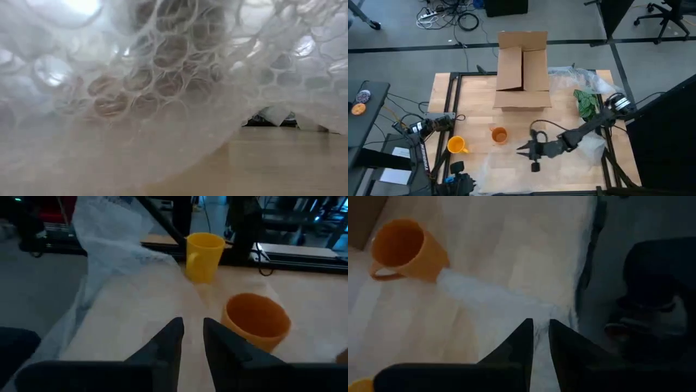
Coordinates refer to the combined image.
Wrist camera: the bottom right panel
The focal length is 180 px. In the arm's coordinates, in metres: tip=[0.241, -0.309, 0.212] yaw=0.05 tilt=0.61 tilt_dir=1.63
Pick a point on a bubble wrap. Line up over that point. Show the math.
Bubble wrap: pixel (539, 318)
Spot straight below the gripper: (530, 336)
Error right in the picture ~ 0.015 m
Error up in the picture ~ 0.028 m
Picture right, in the arm's axes = (cos(yaw), sin(yaw)) = (cos(0.05), sin(0.05)) = (0.999, 0.050)
Picture up, in the arm's axes = (-sin(yaw), cos(yaw)) = (-0.050, 0.999)
Move = error right * picture right + error up * picture up = 0.015 * (0.999, 0.050) + 0.028 * (-0.050, 0.999) = (0.014, 0.029) m
Goal = tip + move = (0.241, -0.309) + (0.014, 0.029) = (0.255, -0.280) m
Distance to move = sqrt(0.014**2 + 0.029**2) = 0.032 m
Lined up to begin with (within 0.02 m)? 0.032 >= 0.02, so no
